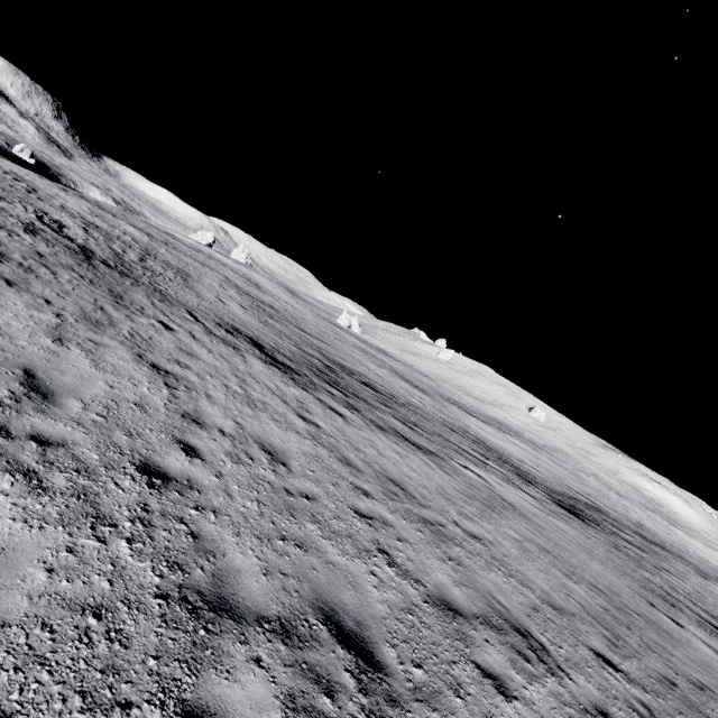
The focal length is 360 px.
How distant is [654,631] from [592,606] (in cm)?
278

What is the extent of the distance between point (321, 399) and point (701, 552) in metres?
54.0

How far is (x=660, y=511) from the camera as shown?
54.0 m

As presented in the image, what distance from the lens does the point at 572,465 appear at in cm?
5216

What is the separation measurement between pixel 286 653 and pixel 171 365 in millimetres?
7374

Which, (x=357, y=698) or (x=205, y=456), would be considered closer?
(x=357, y=698)

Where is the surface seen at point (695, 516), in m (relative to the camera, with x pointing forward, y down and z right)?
(61.09, 26.82, 57.18)

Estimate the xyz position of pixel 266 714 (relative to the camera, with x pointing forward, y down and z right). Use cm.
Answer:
(315, 312, -81)

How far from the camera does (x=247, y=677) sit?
335 centimetres

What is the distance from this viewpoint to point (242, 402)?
9.53 m

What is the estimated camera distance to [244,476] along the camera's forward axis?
20.9 feet

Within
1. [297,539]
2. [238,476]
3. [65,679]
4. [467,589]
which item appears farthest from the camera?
[467,589]

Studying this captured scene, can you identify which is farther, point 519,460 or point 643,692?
point 519,460

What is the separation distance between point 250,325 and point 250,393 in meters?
11.4

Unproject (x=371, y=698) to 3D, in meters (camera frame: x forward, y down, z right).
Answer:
(3.82, 3.61, 0.14)

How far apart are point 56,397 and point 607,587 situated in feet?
52.2

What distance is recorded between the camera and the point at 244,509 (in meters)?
5.52

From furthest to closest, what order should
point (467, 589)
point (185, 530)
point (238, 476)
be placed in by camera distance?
point (467, 589) → point (238, 476) → point (185, 530)

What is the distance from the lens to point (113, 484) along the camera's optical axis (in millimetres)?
4598

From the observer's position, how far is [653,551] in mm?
25109

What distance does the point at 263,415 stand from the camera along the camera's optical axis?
30.9ft

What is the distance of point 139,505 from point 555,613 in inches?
349

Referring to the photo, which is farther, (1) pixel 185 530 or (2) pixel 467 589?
(2) pixel 467 589
